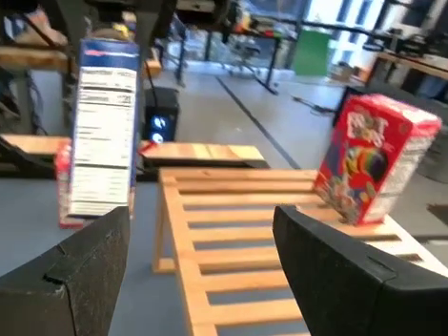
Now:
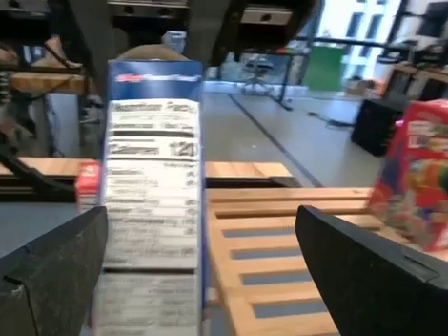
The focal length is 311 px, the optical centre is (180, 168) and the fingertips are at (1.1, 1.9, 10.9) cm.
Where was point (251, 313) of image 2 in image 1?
[198, 272]
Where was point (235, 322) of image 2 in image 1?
[184, 279]
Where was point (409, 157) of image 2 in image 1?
[347, 145]
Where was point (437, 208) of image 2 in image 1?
[363, 190]
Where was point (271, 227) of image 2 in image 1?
[228, 204]
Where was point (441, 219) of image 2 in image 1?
[367, 198]
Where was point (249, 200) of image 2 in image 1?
[211, 180]
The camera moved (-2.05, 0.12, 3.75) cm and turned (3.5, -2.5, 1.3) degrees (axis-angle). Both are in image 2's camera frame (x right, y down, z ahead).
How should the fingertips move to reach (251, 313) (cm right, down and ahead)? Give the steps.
Same point in image 1: (198, 272)
Lens distortion: small
Without the rotation = (198, 272) rotated by (-3.5, 2.5, -1.3) degrees = (215, 293)
Parallax in x = 215 - 251 = -36 px
Pixels from centre = 215 - 180 = 35 px
Depth = (focal length · move right - pixels from centre · move ahead) / parallax = (311 · (-2.05) - 35 · 3.75) / (-36) = (-637.55 - 131.25) / (-36) = -768.8 / (-36) = 21.4 cm
Right of the camera = (x - centre x) · depth / focal length = (251 - 180) · 21.4 / 311 = 4.9 cm
Down from the camera = (y - centre y) · depth / focal length = (313 - 168) · 21.4 / 311 = 10.0 cm
Offset = (right, down, depth) - fingertips = (4.9, 10.0, 21.4) - (1.1, 1.9, 10.9) = (3.8, 8.1, 10.5) cm
Between the fingers? no
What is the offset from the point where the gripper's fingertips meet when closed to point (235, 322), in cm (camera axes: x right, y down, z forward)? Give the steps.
Same point in image 1: (184, 279)
Lens distortion: small
Without the rotation = (184, 279) rotated by (-3.5, 2.5, -1.3) degrees = (201, 301)
Parallax in x = 201 - 235 = -34 px
Pixels from centre = 201 - 180 = 21 px
Depth = (focal length · move right - pixels from centre · move ahead) / parallax = (311 · (-2.05) - 21 · 3.75) / (-34) = (-637.55 - 78.75) / (-34) = -716.3 / (-34) = 21.1 cm
Right of the camera = (x - centre x) · depth / focal length = (235 - 180) · 21.1 / 311 = 3.7 cm
Down from the camera = (y - centre y) · depth / focal length = (322 - 168) · 21.1 / 311 = 10.4 cm
Offset = (right, down, depth) - fingertips = (3.7, 10.4, 21.1) - (1.1, 1.9, 10.9) = (2.6, 8.5, 10.2) cm
Between the fingers? no
